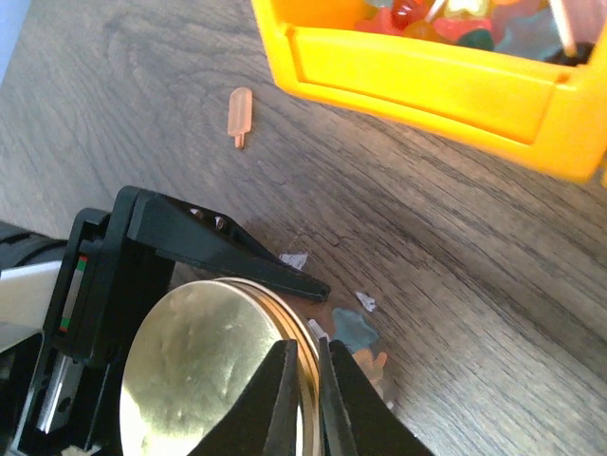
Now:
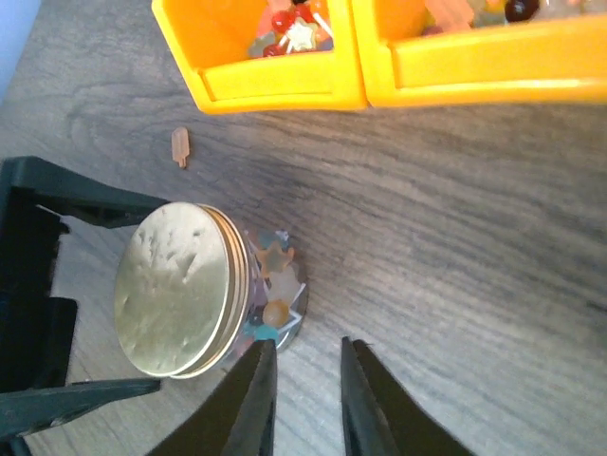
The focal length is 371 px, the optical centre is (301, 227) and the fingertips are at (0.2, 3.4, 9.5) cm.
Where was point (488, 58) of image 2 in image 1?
out of view
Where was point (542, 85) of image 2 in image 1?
out of view
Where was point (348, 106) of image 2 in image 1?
[555, 173]
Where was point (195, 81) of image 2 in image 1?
[279, 44]
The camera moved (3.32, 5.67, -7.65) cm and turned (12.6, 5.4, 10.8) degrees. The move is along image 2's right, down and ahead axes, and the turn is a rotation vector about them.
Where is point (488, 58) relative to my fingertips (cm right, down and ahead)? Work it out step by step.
In image 1: out of view, so can't triangulate
Estimated depth ≈ 14.1 cm
Right of the camera = (x - centre x) · depth / focal length = (488 - 301) · 14.1 / 371 = 7.1 cm
Down from the camera = (y - centre y) · depth / focal length = (58 - 227) · 14.1 / 371 = -6.4 cm
Offset = (right, down, depth) - fingertips = (7.1, -6.4, 14.1) - (0.2, 3.4, 9.5) = (6.9, -9.8, 4.6) cm
Between the fingers? no
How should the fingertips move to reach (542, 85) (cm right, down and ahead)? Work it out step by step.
In image 1: out of view, so can't triangulate
Estimated depth ≈ 13.8 cm
Right of the camera = (x - centre x) · depth / focal length = (542 - 301) · 13.8 / 371 = 9.0 cm
Down from the camera = (y - centre y) · depth / focal length = (85 - 227) · 13.8 / 371 = -5.3 cm
Offset = (right, down, depth) - fingertips = (9.0, -5.3, 13.8) - (0.2, 3.4, 9.5) = (8.8, -8.7, 4.3) cm
Between the fingers? no
